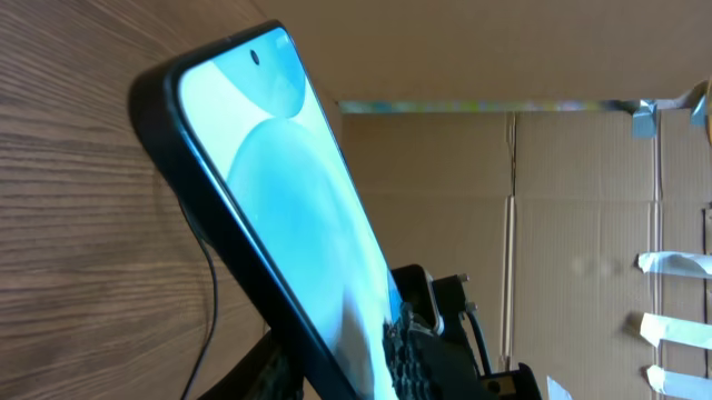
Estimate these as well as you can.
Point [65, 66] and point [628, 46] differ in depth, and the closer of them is point [65, 66].
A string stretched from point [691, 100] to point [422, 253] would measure 69.5 cm.
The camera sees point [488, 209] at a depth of 88.9 cm.
